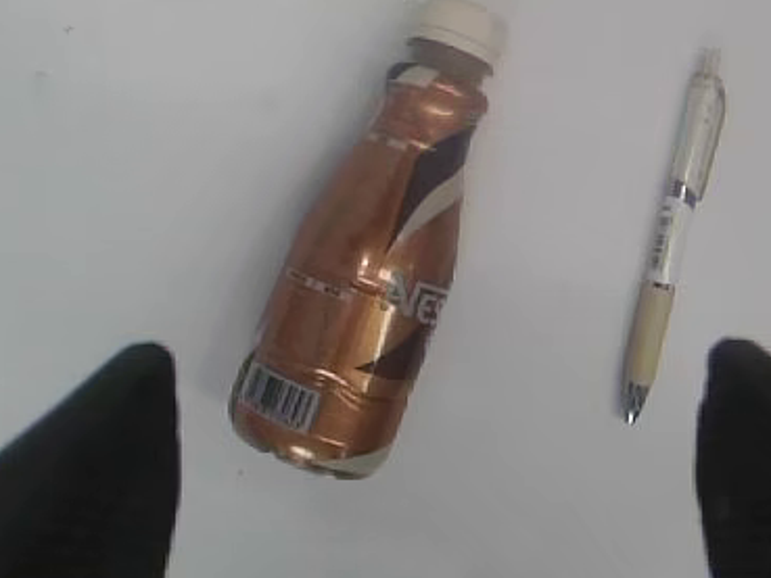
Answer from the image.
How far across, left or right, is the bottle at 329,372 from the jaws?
Just about 0.033 m to the left.
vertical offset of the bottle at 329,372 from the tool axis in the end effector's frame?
You'd move 0.113 m down.
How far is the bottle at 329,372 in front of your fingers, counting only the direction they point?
About 0.180 m.
